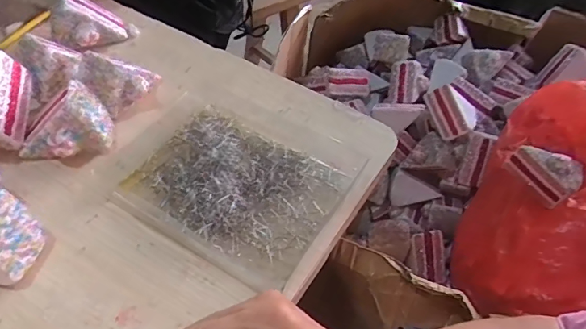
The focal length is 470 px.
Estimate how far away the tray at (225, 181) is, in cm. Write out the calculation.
Edges: (160, 136), (328, 238)
Actual size: about 20.0 cm
Size in the image = sqrt((328 - 160)^2 + (238 - 136)^2) = 197 px
Distance from the camera = focal length * actual size / size in the image = 470 * 20.0 / 197 = 47.7 cm
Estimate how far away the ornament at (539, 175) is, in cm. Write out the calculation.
Edges: (519, 146), (571, 196)
Actual size: about 10.7 cm
Size in the image = sqrt((571 - 519)^2 + (196 - 146)^2) = 72 px
Distance from the camera = focal length * actual size / size in the image = 470 * 10.7 / 72 = 69.8 cm
